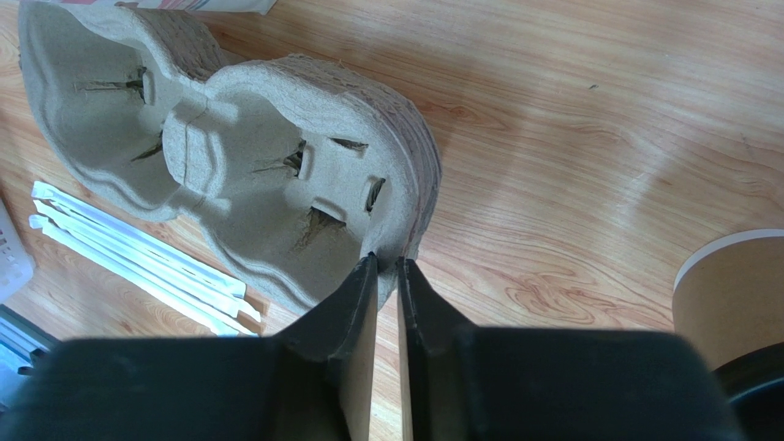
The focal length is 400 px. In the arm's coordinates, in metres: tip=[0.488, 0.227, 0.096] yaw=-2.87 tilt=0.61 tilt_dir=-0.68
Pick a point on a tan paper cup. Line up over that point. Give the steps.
Tan paper cup: pixel (727, 297)
Where the gripper would land: (439, 200)
Gap right in the picture ≈ 0.115 m
Gap up in the picture ≈ -0.004 m
Picture right, in the arm's axes = (cos(yaw), sin(yaw)) = (cos(-2.87), sin(-2.87)) = (-0.963, -0.268)
Picture up, in the arm's axes = (-sin(yaw), cos(yaw)) = (0.268, -0.963)
Move = gap right × picture right + gap up × picture up = 0.115 × (-0.963, -0.268) + (-0.004) × (0.268, -0.963) = (-0.112, -0.027) m
New position = tip + move = (0.488, 0.227) + (-0.112, -0.027) = (0.376, 0.200) m
Length of the move = √((-0.112)² + (-0.027)²) = 0.115 m
Lined up already (within 0.02 m)? 0.115 ≥ 0.02, so no
